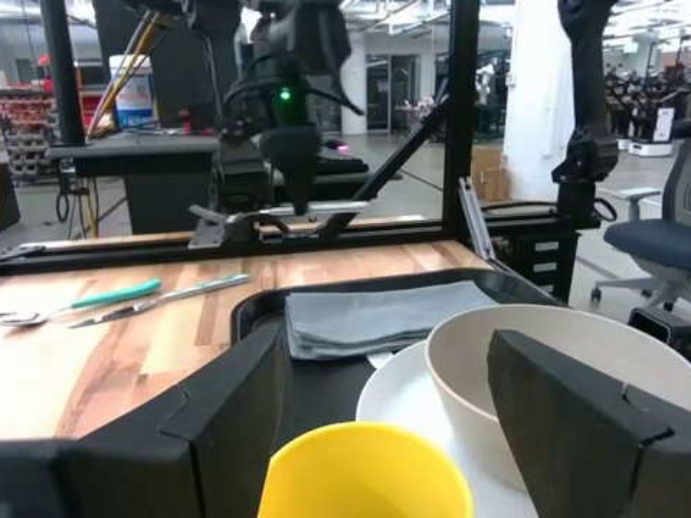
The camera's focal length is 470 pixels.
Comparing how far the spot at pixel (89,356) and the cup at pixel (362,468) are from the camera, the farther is the spot at pixel (89,356).
